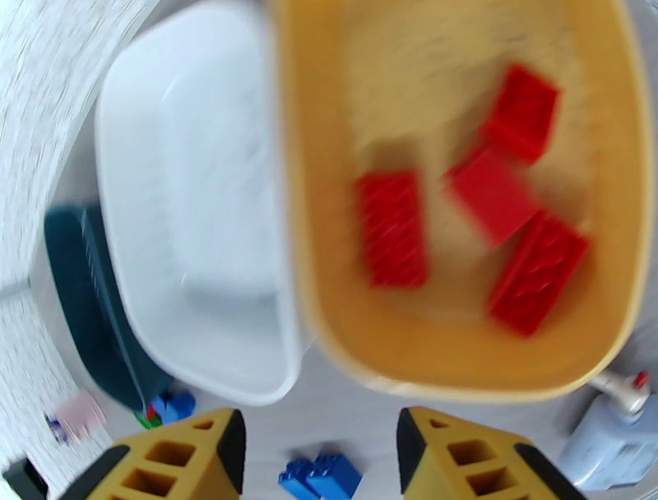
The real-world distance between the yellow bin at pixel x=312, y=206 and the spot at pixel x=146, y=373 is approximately two hundred fifty-five millimetres.
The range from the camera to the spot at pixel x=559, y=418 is one hundred eighty-five millimetres.
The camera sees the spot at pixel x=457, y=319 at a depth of one hundred ninety-five millimetres.
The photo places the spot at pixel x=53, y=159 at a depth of three hundred eighty-eight millimetres.
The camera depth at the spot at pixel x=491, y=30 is one hundred forty-two millimetres.
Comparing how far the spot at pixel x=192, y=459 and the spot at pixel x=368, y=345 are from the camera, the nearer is the spot at pixel x=192, y=459.
